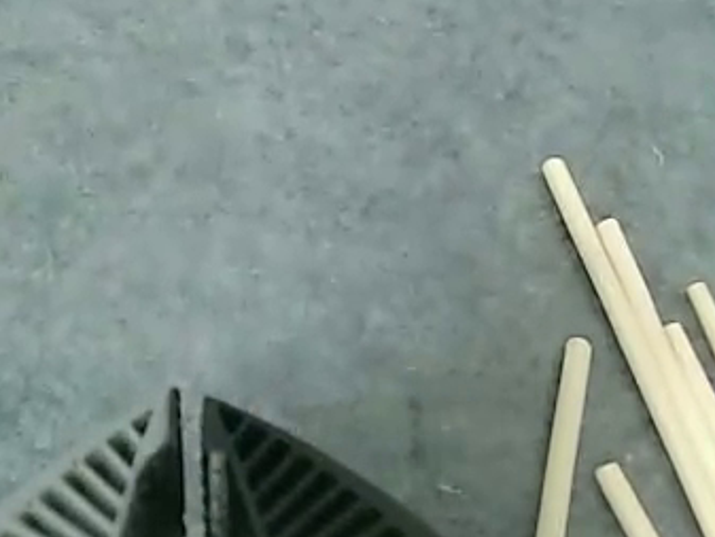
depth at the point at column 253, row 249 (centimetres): 18
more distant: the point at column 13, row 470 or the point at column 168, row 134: point at column 168, row 134
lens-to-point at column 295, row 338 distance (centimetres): 18
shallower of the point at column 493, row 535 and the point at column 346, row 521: point at column 346, row 521
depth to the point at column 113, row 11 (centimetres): 19
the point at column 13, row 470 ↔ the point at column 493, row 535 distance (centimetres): 9
